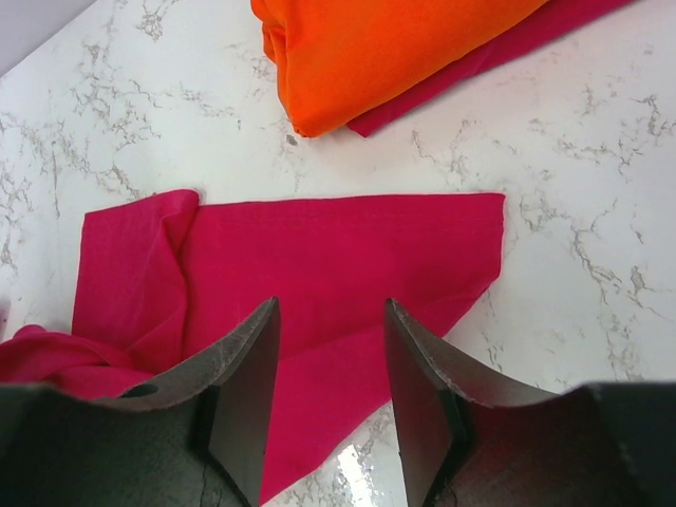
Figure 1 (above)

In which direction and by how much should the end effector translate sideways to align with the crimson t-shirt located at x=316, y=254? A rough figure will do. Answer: left by 0.01 meters
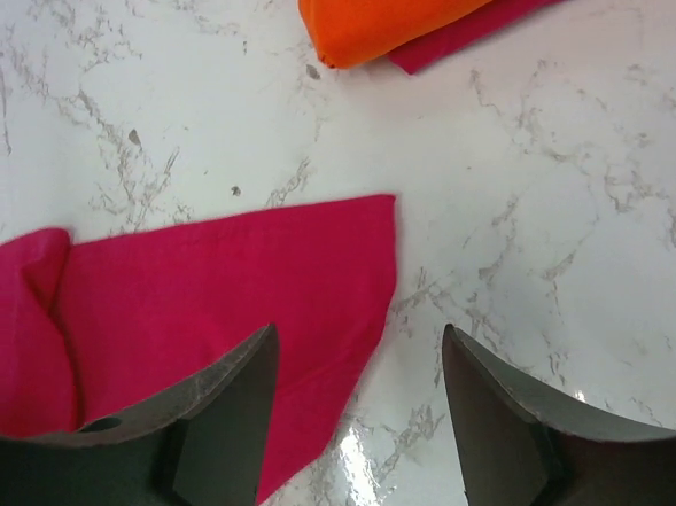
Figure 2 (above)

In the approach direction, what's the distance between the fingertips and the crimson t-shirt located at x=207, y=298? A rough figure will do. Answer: approx. 0.07 meters
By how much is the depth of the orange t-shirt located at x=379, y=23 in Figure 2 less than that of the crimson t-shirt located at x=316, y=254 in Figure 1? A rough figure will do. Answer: 0.07 meters
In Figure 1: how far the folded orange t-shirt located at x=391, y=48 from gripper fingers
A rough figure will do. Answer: approx. 0.16 meters
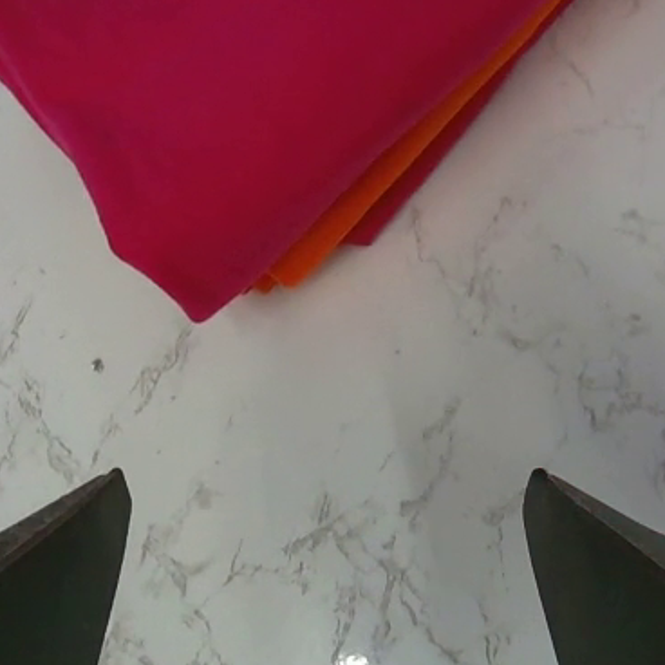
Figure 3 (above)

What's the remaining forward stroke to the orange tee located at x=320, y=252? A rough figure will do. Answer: approx. 0.10 meters
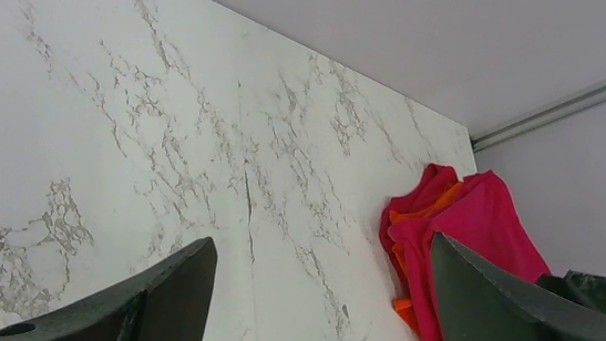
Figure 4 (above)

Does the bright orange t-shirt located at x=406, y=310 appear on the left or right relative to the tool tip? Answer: right
